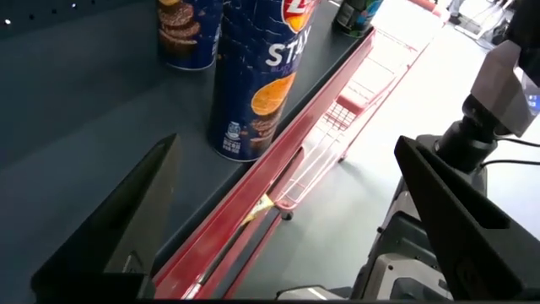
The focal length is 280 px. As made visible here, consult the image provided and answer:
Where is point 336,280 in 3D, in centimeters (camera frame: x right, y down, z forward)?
(29.3, 54.0, 121.1)

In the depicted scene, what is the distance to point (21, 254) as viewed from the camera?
0.172 m

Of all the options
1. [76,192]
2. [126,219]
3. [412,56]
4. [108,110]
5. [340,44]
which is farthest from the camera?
[412,56]

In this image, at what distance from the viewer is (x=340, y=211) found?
1443 mm

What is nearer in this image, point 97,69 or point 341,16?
point 97,69

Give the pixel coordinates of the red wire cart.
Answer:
[354,93]

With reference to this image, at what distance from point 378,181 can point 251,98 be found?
161.4 centimetres

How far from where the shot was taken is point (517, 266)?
0.067 m

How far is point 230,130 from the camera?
0.786ft

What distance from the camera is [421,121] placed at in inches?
87.07

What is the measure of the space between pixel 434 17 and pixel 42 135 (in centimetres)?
117.5

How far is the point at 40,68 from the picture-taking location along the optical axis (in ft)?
0.884

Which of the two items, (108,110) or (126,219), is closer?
(126,219)

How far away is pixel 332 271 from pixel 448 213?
1.263 meters

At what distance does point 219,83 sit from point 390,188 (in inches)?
65.06

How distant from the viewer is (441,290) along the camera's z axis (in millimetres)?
380

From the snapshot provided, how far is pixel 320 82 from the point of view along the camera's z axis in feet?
1.236

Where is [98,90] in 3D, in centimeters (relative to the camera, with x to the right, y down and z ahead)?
(-16.8, -6.6, 27.0)
